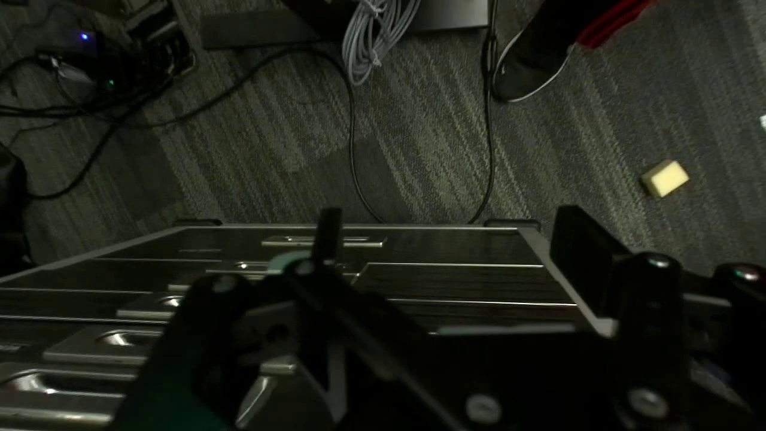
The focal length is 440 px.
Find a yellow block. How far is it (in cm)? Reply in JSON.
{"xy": [667, 179], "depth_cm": 88.9}
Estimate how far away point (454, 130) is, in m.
0.98
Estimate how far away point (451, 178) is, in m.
0.99
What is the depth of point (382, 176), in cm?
102.0
